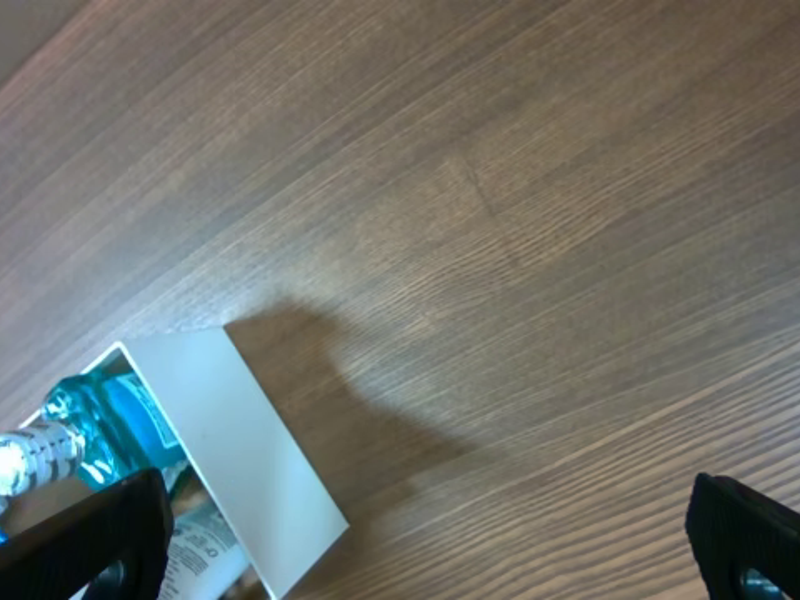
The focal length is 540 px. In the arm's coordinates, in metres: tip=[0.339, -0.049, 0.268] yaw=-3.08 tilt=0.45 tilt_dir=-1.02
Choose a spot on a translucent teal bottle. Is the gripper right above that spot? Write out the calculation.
Translucent teal bottle: pixel (102, 435)
Going straight down, the gripper lands at: (538, 337)
Gap right in the image: about -0.235 m
Gap up in the image: about -0.050 m
Image right, in the arm's axes = (cos(yaw), sin(yaw)) = (cos(-3.08), sin(-3.08)) = (-0.998, -0.062)
Image up, in the arm's axes = (-sin(yaw), cos(yaw)) = (0.062, -0.998)
Move = gap right * image right + gap up * image up = -0.235 * (-0.998, -0.062) + (-0.050) * (0.062, -0.998) = (0.231, 0.064) m
Goal = tip + move = (0.339, -0.049) + (0.231, 0.064) = (0.570, 0.015) m
Distance to move = sqrt(0.231^2 + 0.064^2) = 0.240 m
Lined up (within 0.02 m)? 0.240 >= 0.02, so no
